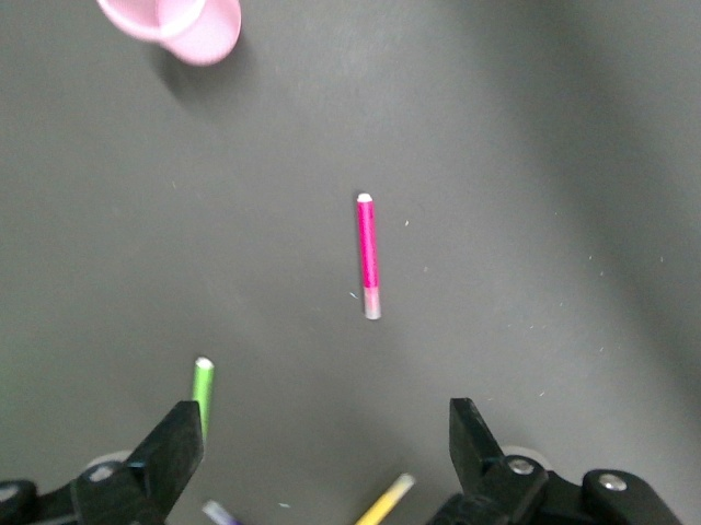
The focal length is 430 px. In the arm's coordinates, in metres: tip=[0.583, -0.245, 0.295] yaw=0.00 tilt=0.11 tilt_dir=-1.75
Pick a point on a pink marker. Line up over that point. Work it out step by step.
Pink marker: at (366, 207)
Spot straight below the gripper: (349, 269)
Offset right in the picture ≈ 0.019 m
Offset up in the picture ≈ 0.067 m
Picture right, in the arm's axes = (cos(yaw), sin(yaw)) = (cos(0.00), sin(0.00)) = (1.000, 0.000)
Picture up, in the arm's axes = (-sin(yaw), cos(yaw)) = (0.000, 1.000)
Move = offset right × picture right + offset up × picture up = 0.019 × (1.000, 0.000) + 0.067 × (0.000, 1.000) = (0.019, 0.067) m
Goal = tip + move = (0.583, -0.245) + (0.019, 0.067) = (0.602, -0.178) m
Distance to move = √(0.019² + 0.067²) = 0.070 m
Lined up to begin with (within 0.02 m)? 0.070 ≥ 0.02, so no
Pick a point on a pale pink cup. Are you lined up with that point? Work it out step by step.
Pale pink cup: at (198, 30)
Spot straight below the gripper: (349, 269)
Offset right in the picture ≈ -0.114 m
Offset up in the picture ≈ 0.215 m
Picture right, in the arm's axes = (cos(yaw), sin(yaw)) = (cos(0.00), sin(0.00)) = (1.000, 0.000)
Picture up, in the arm's axes = (-sin(yaw), cos(yaw)) = (0.000, 1.000)
Move = offset right × picture right + offset up × picture up = -0.114 × (1.000, 0.000) + 0.215 × (0.000, 1.000) = (-0.114, 0.215) m
Goal = tip + move = (0.583, -0.245) + (-0.114, 0.215) = (0.469, -0.030) m
Distance to move = √((-0.114)² + 0.215²) = 0.243 m
Lined up (within 0.02 m)? 0.243 ≥ 0.02, so no
